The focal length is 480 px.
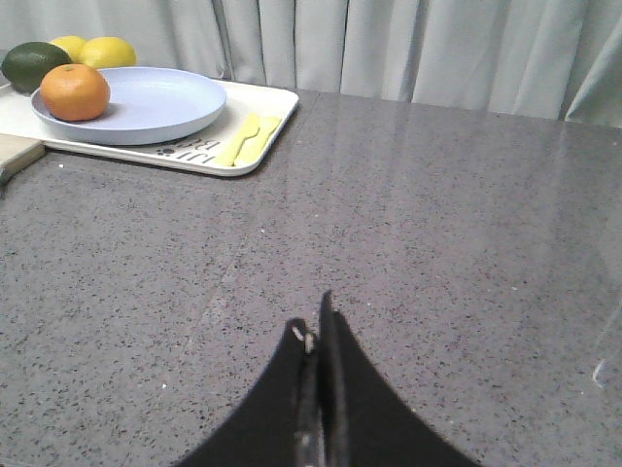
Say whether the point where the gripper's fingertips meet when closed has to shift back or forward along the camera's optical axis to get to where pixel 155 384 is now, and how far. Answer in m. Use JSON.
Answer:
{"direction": "forward", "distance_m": 0.167}

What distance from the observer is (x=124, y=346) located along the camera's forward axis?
1.000 feet

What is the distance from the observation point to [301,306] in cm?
34.6

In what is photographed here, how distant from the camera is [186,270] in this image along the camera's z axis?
0.370 meters

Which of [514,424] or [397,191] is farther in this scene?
[397,191]

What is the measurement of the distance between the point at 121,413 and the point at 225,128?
0.397m

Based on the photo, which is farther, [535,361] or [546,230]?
[546,230]

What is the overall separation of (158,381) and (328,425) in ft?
0.743

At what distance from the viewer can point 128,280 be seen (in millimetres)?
356

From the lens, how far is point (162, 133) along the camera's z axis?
0.520 metres

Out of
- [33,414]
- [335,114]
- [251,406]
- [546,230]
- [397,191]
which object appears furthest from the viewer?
[335,114]

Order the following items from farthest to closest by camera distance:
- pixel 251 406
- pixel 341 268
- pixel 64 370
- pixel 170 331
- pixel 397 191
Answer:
pixel 397 191, pixel 341 268, pixel 170 331, pixel 64 370, pixel 251 406

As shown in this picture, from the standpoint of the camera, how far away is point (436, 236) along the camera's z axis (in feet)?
1.424

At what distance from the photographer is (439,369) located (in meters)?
0.308

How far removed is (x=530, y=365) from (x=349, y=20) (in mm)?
548

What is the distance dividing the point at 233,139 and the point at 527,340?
14.80 inches

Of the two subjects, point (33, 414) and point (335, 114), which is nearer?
point (33, 414)

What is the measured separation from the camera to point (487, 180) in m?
0.536

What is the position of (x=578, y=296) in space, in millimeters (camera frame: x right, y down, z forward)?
(213, 58, 380)

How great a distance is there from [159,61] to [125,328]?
1.945 ft

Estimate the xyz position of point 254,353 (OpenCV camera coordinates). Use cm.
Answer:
(-3.4, 8.4, 30.8)

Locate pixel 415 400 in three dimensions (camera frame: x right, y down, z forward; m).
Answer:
(0.064, 0.106, 0.287)

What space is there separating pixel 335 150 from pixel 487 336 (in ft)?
0.998

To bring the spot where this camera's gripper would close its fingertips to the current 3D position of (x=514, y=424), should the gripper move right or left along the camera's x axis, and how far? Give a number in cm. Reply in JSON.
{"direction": "right", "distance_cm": 11.6}

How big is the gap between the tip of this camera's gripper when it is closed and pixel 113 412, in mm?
200

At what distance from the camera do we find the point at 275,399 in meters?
0.078

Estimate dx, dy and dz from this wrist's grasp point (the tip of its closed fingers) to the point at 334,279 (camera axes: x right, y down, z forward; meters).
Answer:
(0.018, 0.013, 0.258)
